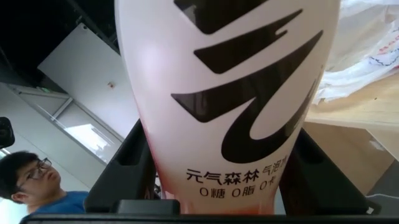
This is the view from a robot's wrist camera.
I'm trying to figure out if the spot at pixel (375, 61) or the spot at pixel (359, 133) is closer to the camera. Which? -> The spot at pixel (375, 61).
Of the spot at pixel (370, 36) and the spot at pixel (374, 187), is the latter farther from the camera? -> Yes.
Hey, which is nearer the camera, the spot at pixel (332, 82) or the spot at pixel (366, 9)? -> The spot at pixel (332, 82).
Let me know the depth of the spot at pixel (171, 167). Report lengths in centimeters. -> Approx. 7.5cm.
